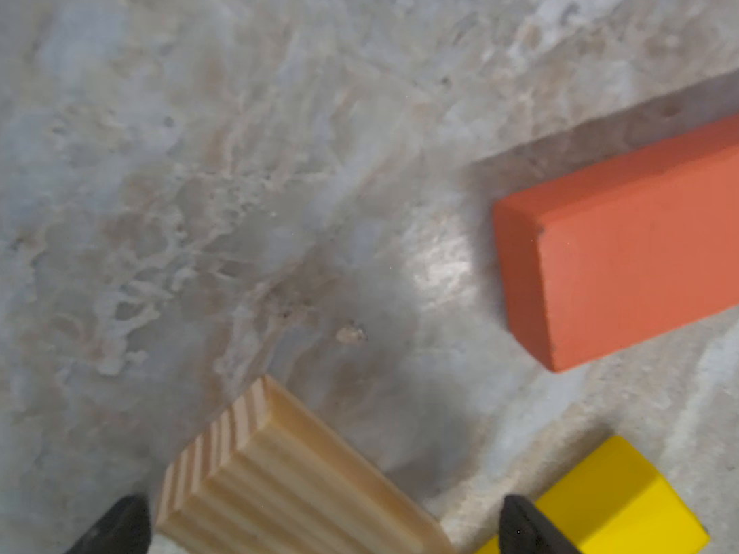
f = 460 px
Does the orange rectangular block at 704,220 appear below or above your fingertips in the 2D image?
above
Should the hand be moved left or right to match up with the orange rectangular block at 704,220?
right
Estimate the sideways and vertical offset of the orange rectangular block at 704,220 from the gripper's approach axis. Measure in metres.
right by 0.065; up by 0.057
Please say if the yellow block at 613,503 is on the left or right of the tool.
right
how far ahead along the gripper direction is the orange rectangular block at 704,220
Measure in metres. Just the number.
0.011
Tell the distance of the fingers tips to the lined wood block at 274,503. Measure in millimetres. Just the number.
17
